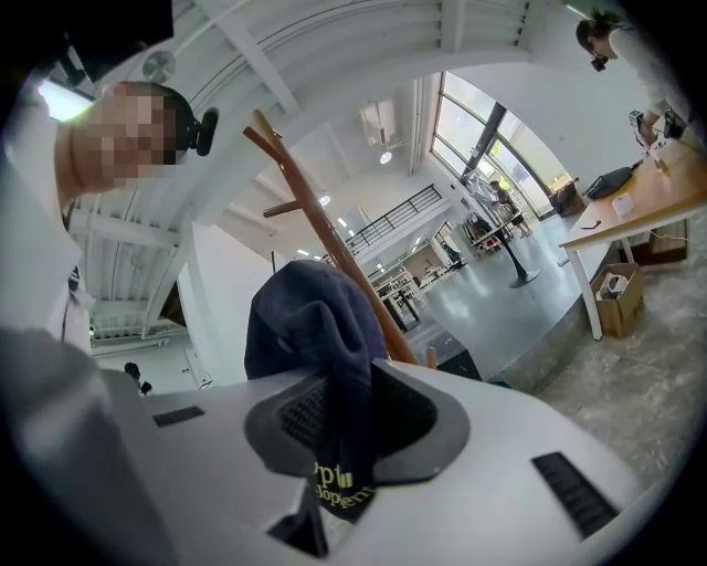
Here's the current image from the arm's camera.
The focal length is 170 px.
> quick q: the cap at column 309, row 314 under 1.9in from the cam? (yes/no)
no
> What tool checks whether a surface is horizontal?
A spirit level
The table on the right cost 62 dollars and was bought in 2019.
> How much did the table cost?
62 dollars
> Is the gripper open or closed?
Closed on dark fabric
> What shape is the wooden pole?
The wooden pole is long and thin, with short pegs sticking out.
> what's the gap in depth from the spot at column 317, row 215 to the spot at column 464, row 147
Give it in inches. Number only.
119.3
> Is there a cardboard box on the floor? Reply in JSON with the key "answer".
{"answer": "yes"}
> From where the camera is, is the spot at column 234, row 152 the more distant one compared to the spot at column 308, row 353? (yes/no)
yes
